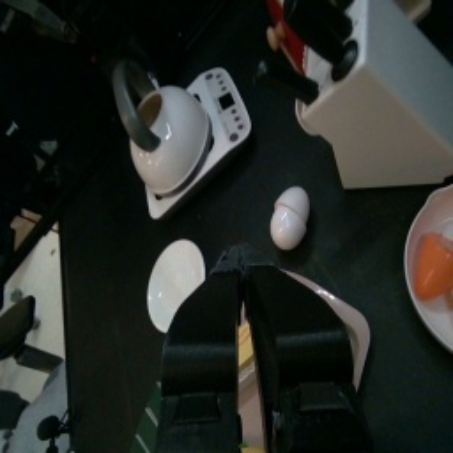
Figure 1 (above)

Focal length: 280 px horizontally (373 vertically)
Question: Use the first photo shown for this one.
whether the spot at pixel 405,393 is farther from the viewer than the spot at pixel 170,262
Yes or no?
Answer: no

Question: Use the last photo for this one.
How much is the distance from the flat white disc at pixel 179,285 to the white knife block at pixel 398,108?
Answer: about 29.7 cm

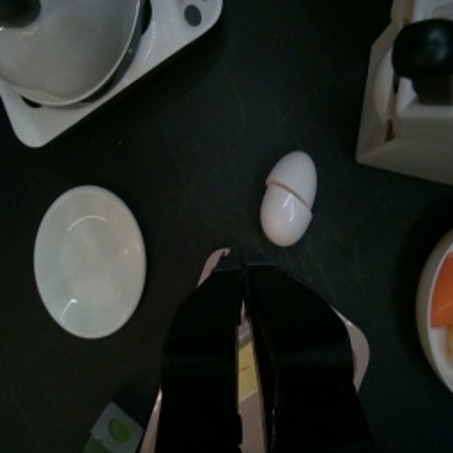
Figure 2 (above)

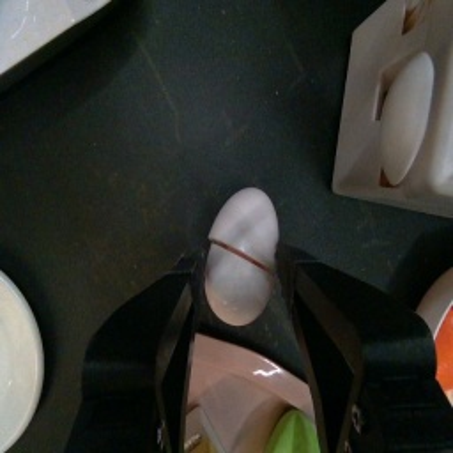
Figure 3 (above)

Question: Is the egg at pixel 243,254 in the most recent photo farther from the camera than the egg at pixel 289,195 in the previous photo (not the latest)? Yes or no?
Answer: no

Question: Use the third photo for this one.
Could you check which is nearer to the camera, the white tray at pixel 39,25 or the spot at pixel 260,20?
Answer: the white tray at pixel 39,25

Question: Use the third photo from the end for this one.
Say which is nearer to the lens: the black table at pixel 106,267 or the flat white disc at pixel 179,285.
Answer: the flat white disc

